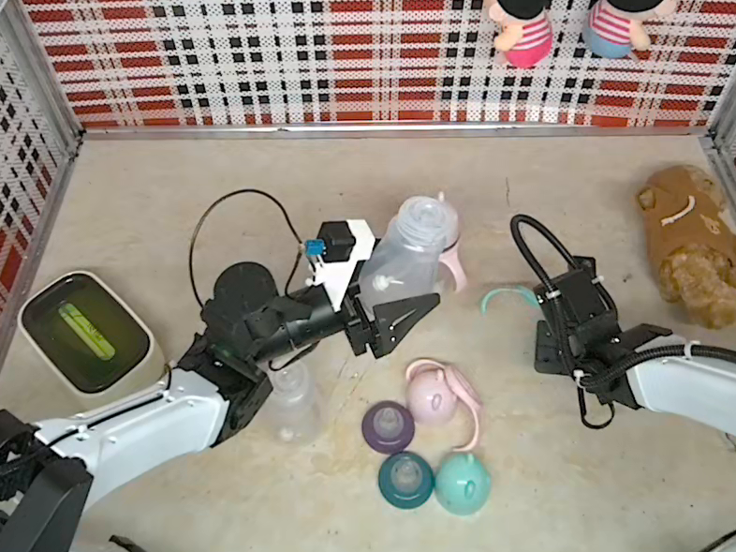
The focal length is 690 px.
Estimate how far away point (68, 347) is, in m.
0.905
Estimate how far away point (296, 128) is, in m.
1.290
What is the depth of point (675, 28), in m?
1.128
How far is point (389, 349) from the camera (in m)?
0.704
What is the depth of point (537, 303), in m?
0.769
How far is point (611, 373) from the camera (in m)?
0.647
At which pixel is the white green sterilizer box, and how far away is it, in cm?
(91, 340), 91.6 cm
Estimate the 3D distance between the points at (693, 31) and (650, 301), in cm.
45.4
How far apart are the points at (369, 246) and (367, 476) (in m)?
0.364
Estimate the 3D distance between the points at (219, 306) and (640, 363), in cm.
38.9
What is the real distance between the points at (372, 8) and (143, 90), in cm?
44.3
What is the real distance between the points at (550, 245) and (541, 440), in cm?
26.3
